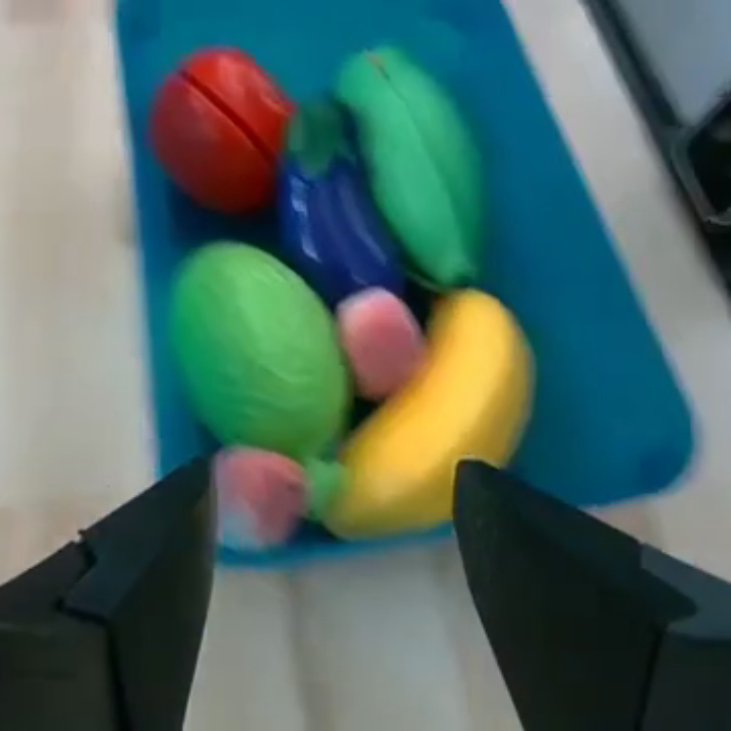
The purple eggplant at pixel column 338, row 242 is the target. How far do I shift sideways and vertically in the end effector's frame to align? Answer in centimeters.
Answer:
0.9 cm right, then 2.3 cm up.
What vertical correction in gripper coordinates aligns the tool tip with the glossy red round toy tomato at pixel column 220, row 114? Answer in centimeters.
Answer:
6.1 cm up.
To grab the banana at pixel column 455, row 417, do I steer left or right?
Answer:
Right.
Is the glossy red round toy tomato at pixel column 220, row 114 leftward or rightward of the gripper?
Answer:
Left.
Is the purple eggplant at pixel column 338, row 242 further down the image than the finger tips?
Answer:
No.
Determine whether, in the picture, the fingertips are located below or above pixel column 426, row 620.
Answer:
Above.
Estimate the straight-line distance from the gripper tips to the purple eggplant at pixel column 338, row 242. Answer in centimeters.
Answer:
11.6 cm.
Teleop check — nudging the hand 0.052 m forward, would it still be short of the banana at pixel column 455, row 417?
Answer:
Yes.
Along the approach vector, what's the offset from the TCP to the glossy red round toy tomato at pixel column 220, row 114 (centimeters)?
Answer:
12.9 cm.
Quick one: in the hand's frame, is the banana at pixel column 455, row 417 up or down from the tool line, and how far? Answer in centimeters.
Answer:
2.0 cm down.
